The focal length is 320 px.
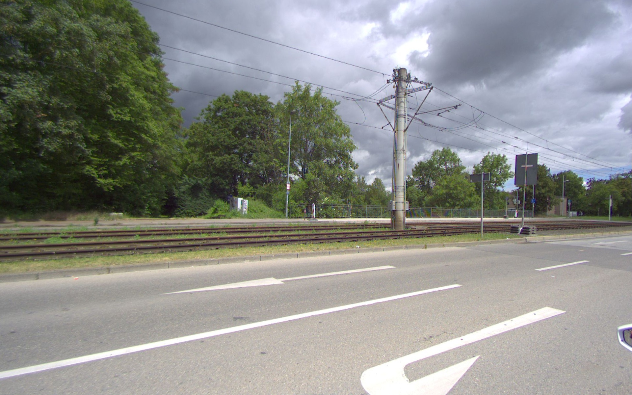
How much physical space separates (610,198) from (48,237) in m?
89.7

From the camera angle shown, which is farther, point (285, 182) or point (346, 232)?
point (285, 182)

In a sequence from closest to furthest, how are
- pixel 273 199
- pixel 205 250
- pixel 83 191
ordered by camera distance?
pixel 205 250
pixel 83 191
pixel 273 199

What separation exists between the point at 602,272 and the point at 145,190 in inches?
1052

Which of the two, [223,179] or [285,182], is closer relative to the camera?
[285,182]

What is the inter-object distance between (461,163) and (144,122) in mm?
50954

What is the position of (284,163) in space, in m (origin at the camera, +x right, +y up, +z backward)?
(-3.17, 3.24, -30.02)

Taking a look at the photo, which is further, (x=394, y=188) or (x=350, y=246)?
(x=394, y=188)

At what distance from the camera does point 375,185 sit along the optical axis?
69.9m

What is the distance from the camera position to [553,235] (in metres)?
16.8

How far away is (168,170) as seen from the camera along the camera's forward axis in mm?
30844

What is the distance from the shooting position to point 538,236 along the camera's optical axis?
15.9 metres

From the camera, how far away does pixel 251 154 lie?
39063mm

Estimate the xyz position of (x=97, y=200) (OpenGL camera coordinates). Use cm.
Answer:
(-1578, -7, -2322)

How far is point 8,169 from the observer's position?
53.5 ft

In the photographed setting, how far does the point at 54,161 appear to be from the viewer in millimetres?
19211

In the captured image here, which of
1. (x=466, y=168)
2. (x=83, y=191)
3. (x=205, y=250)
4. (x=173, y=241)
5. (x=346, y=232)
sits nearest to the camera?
(x=205, y=250)

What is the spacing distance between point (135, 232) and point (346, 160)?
78.4ft

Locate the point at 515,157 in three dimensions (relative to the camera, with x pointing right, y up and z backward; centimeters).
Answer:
(1021, 212, -1677)

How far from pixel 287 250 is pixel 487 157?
165ft

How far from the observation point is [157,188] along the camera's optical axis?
27.9m

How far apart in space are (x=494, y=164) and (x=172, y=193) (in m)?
46.1

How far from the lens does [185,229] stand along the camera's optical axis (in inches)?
542
